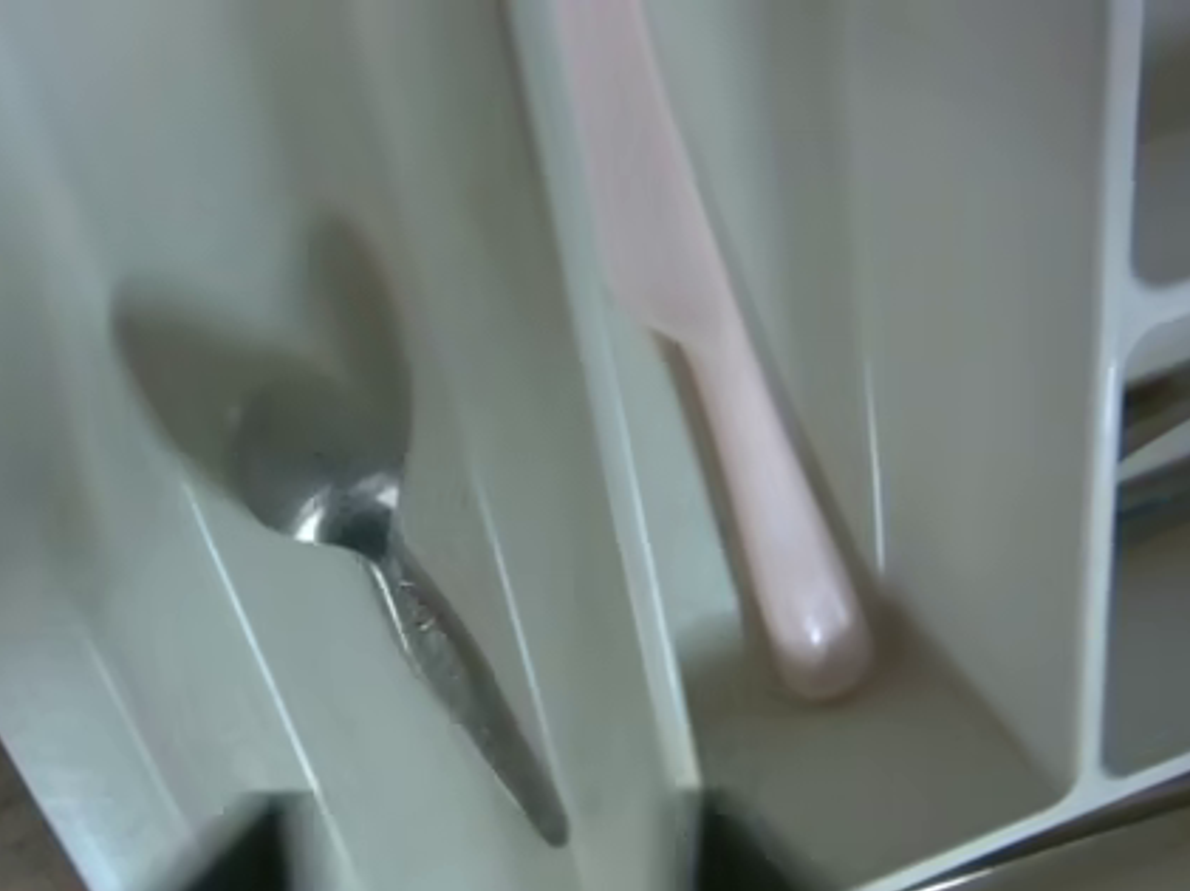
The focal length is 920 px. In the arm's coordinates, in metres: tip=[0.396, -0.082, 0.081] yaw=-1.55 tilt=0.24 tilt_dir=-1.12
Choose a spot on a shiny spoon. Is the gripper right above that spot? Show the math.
Shiny spoon: pixel (315, 462)
Going straight down, the gripper lands at: (393, 531)
Offset right in the image ≈ -0.014 m
Offset up in the image ≈ 0.016 m
Image right, in the arm's axes = (cos(yaw), sin(yaw)) = (cos(-1.55), sin(-1.55)) = (0.021, -1.000)
Image up, in the arm's axes = (-sin(yaw), cos(yaw)) = (1.000, 0.021)
Move = offset right * image right + offset up * image up = -0.014 * (0.021, -1.000) + 0.016 * (1.000, 0.021) = (0.016, 0.014) m
Target = tip + move = (0.396, -0.082) + (0.016, 0.014) = (0.412, -0.068) m
Length of the move = sqrt(0.016^2 + 0.014^2) = 0.021 m
Lined up (within 0.02 m)? 0.021 >= 0.02, so no
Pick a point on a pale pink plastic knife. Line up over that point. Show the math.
Pale pink plastic knife: pixel (660, 253)
Going straight down, the gripper lands at: (393, 531)
Offset right in the image ≈ 0.050 m
Offset up in the image ≈ 0.051 m
Image right, in the arm's axes = (cos(yaw), sin(yaw)) = (cos(-1.55), sin(-1.55)) = (0.021, -1.000)
Image up, in the arm's axes = (-sin(yaw), cos(yaw)) = (1.000, 0.021)
Move = offset right * image right + offset up * image up = 0.050 * (0.021, -1.000) + 0.051 * (1.000, 0.021) = (0.052, -0.049) m
Target = tip + move = (0.396, -0.082) + (0.052, -0.049) = (0.448, -0.131) m
Length of the move = sqrt(0.052^2 + (-0.049)^2) = 0.071 m
Lined up before the move (within 0.02 m)? 0.071 >= 0.02, so no
